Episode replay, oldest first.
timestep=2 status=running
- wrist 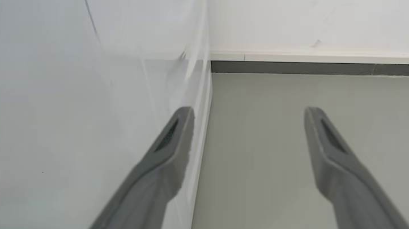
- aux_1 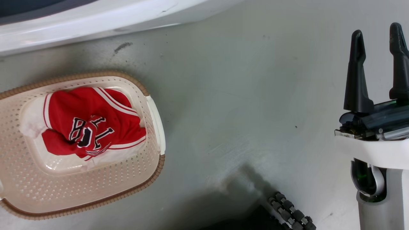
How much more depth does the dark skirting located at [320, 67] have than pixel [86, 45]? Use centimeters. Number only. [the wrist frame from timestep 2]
64.2

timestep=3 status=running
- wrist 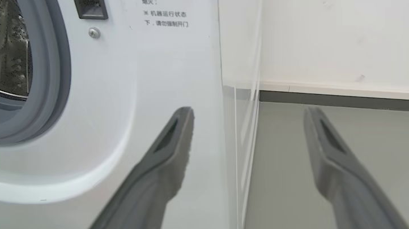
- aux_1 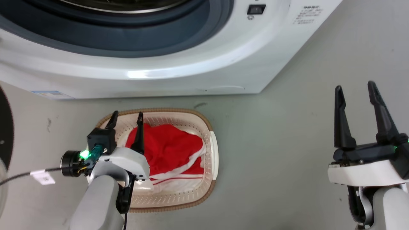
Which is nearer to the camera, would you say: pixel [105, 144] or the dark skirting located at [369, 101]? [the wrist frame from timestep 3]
pixel [105, 144]

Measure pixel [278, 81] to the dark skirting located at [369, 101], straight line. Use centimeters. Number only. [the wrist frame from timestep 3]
28.8

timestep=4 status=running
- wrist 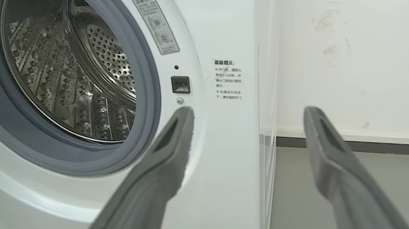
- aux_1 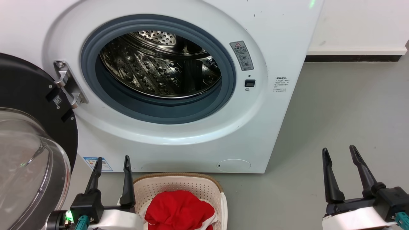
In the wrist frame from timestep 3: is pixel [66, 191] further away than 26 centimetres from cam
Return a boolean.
true

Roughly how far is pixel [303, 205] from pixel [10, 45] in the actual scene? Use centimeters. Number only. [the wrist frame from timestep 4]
77.2

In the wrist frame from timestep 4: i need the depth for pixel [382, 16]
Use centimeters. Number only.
72.9

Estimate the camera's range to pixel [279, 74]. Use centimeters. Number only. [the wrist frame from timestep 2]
85.0

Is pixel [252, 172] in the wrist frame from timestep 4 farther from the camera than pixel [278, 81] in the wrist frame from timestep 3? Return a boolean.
false

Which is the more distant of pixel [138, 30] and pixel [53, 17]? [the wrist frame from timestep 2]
pixel [138, 30]

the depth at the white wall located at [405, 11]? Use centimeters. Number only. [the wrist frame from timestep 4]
70.5

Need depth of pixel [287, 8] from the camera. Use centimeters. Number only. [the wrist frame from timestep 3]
72.5

